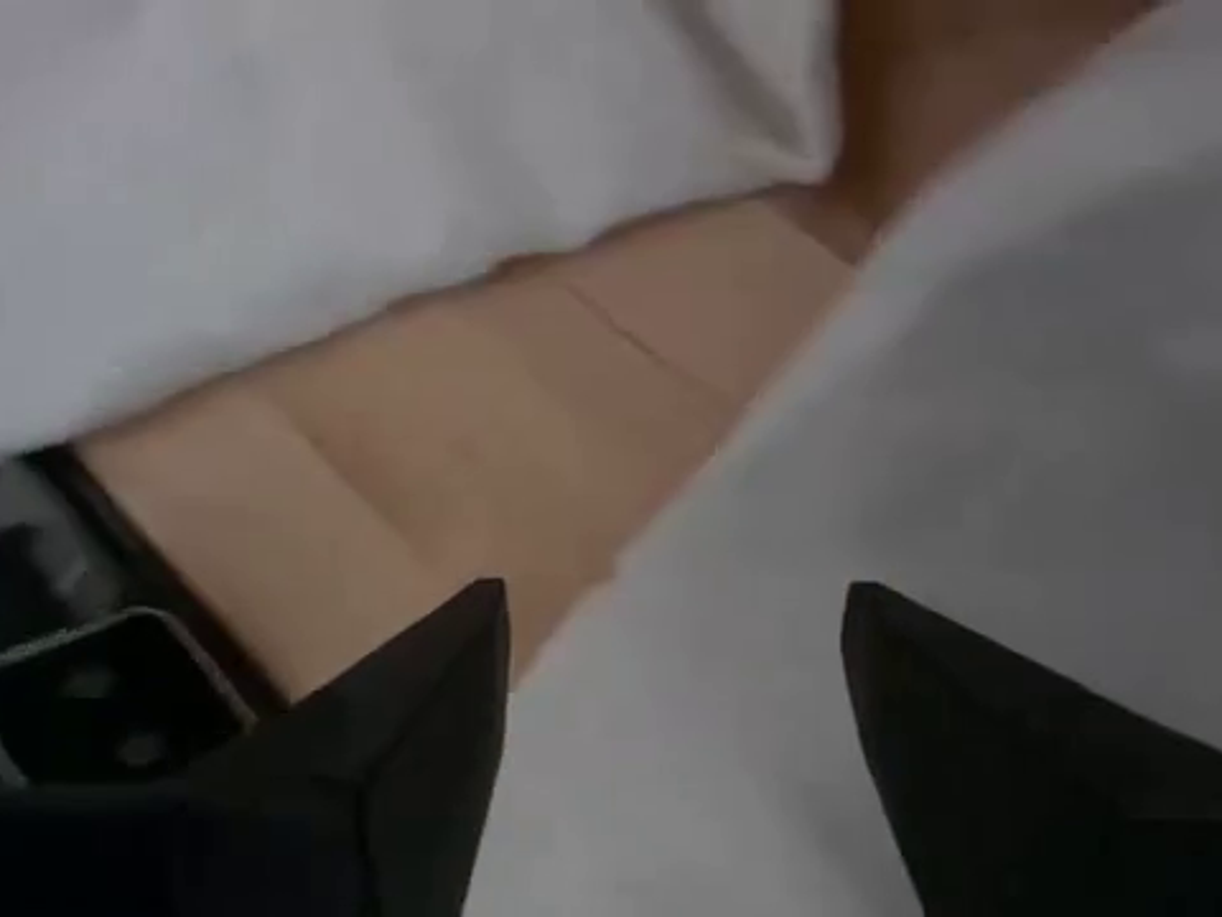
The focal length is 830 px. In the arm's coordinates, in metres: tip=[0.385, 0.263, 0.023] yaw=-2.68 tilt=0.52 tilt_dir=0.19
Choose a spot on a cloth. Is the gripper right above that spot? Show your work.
Cloth: pixel (1106, 383)
Where the gripper would land: (742, 546)
Error right in the picture ≈ 0.048 m
Error up in the picture ≈ 0.029 m
Picture right, in the arm's axes = (cos(yaw), sin(yaw)) = (cos(-2.68), sin(-2.68)) = (-0.895, -0.445)
Picture up, in the arm's axes = (-sin(yaw), cos(yaw)) = (0.445, -0.895)
Move = error right × picture right + error up × picture up = 0.048 × (-0.895, -0.445) + 0.029 × (0.445, -0.895) = (-0.030, -0.047) m
Target = tip + move = (0.385, 0.263) + (-0.030, -0.047) = (0.355, 0.216) m
Distance to move = √((-0.030)² + (-0.047)²) = 0.056 m
Lined up (within 0.02 m)? 0.056 ≥ 0.02, so no
